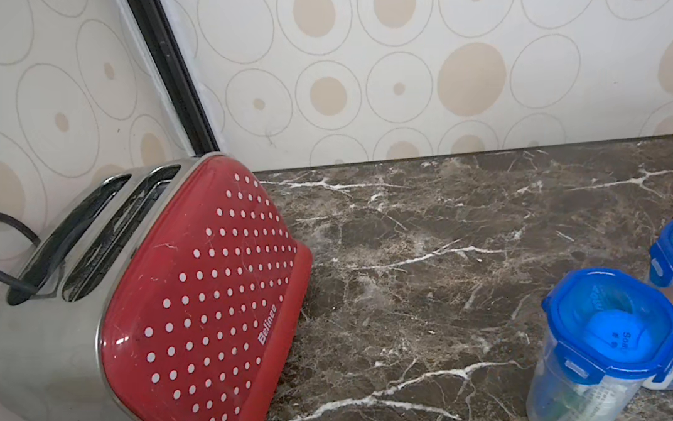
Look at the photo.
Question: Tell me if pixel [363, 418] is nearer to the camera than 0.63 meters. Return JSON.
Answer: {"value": true}

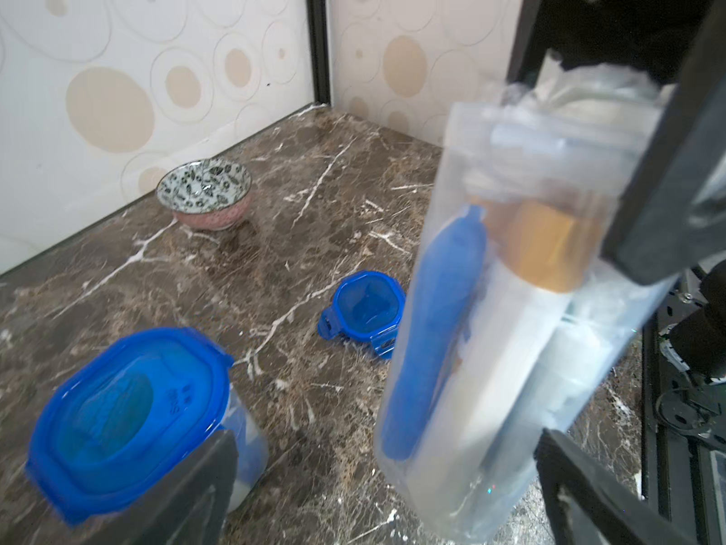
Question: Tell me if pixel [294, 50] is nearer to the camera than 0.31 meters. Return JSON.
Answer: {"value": false}

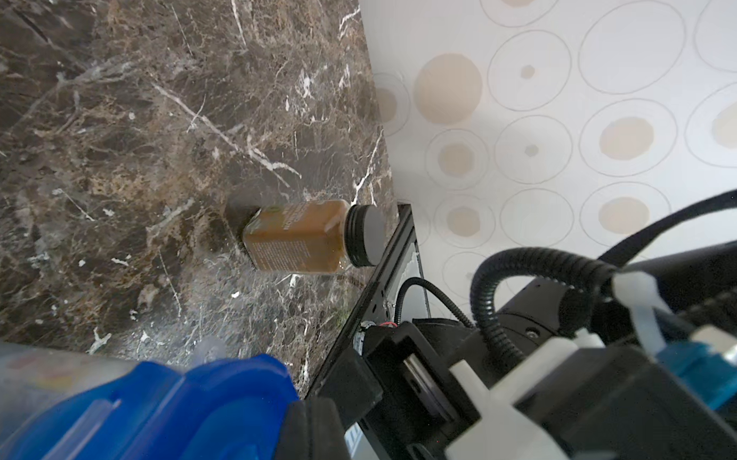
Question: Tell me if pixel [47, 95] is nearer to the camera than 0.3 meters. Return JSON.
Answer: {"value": true}

